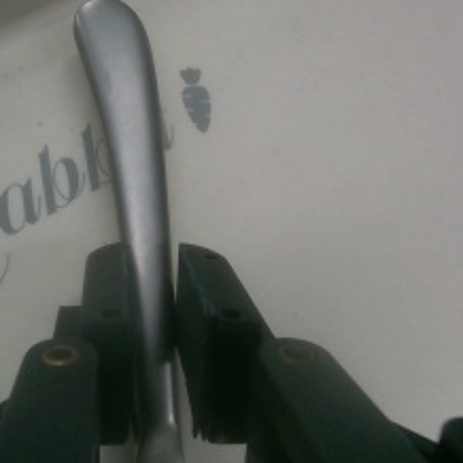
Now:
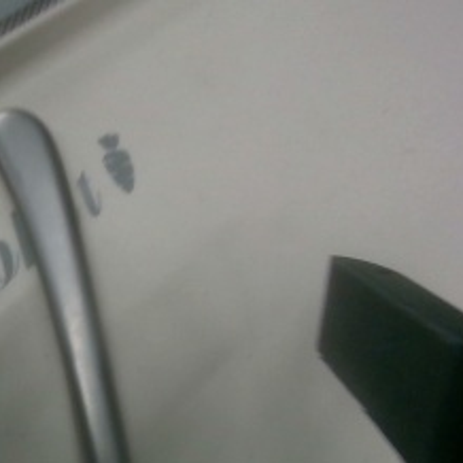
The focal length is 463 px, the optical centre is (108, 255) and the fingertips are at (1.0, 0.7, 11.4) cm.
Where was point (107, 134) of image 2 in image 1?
[189, 68]
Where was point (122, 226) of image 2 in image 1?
[190, 164]
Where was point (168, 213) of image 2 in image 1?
[238, 160]
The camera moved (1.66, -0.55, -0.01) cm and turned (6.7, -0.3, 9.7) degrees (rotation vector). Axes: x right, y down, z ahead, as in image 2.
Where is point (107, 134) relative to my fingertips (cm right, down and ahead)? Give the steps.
Same point in image 1: (189, 68)
Lens distortion: small
With the camera's turn undone = (189, 68) rotated by (-6.7, 0.3, -9.7) degrees = (161, 118)
Shift in x = 161 - 107 = 54 px
Pixels from centre = 161 - 108 = 53 px
Depth = (focal length × move right - pixels from centre × move ahead) / shift = (463 × 1.66 - 53 × (-0.01)) / 54 = (768.58 - (-0.53)) / 54 = 769.11 / 54 = 14.2 cm
Right of the camera = (x - centre x) × depth / focal length = (107 - 108) × 14.2 / 463 = 0.0 cm
Down from the camera = (y - centre y) × depth / focal length = (134 - 255) × 14.2 / 463 = -3.7 cm
Offset = (right, down, depth) - fingertips = (0.0, -3.7, 14.2) - (1.0, 0.7, 11.4) = (-1.0, -4.4, 2.8) cm
Between the fingers? no
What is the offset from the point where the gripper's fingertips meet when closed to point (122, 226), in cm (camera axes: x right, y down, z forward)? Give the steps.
Same point in image 1: (190, 164)
Lens distortion: small
With the camera's turn undone = (190, 164) rotated by (-6.7, 0.3, -9.7) degrees = (179, 206)
Shift in x = 179 - 122 = 57 px
Pixels from centre = 179 - 108 = 71 px
Depth = (focal length × move right - pixels from centre × move ahead) / shift = (463 × 1.66 - 71 × (-0.01)) / 57 = (768.58 - (-0.71)) / 57 = 769.29 / 57 = 13.5 cm
Right of the camera = (x - centre x) × depth / focal length = (122 - 108) × 13.5 / 463 = 0.4 cm
Down from the camera = (y - centre y) × depth / focal length = (226 - 255) × 13.5 / 463 = -0.8 cm
Offset = (right, down, depth) - fingertips = (0.4, -0.8, 13.5) - (1.0, 0.7, 11.4) = (-0.6, -1.5, 2.1) cm
Between the fingers? no
